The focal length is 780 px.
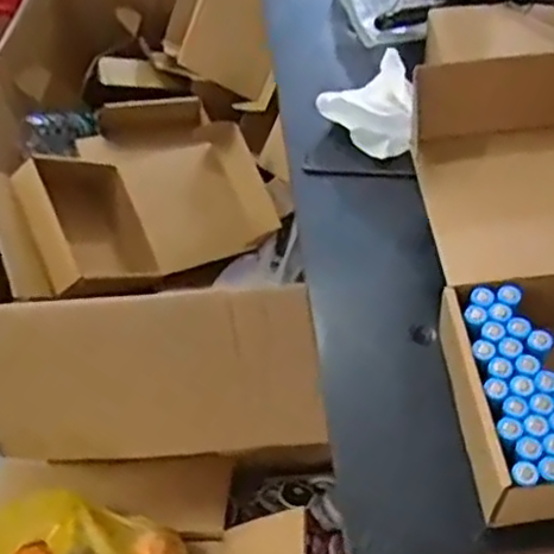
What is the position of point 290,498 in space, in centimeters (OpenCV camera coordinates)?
(2.0, 32.5, 111.0)

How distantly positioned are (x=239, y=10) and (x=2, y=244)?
46.9 centimetres

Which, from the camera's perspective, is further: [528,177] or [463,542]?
[528,177]

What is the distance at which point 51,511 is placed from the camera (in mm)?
964

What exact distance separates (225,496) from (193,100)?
21.64 inches

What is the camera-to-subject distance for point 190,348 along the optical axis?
87.6 centimetres

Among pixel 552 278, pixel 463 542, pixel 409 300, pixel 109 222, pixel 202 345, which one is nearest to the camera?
pixel 463 542

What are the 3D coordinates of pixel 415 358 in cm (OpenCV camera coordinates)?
(8.8, 5.2, 48.7)

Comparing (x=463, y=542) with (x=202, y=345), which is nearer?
(x=463, y=542)

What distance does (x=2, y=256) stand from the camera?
0.930 metres

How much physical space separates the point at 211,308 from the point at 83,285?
0.163 m

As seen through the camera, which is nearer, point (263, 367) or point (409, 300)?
point (409, 300)

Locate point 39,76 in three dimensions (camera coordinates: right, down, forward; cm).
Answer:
(-32.8, -27.4, 117.8)

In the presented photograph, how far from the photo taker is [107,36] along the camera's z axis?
1.254 meters

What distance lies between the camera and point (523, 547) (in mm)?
409

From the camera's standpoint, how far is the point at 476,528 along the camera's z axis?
41.0cm

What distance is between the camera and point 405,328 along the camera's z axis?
501 mm

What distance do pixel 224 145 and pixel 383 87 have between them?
49.6 centimetres

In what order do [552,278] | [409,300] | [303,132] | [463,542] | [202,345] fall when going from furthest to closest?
[202,345] > [303,132] > [409,300] > [552,278] > [463,542]

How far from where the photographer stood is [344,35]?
67.3cm

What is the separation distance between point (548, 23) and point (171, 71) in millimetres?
750

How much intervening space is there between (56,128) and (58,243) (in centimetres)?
26.5

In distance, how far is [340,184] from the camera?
0.583m
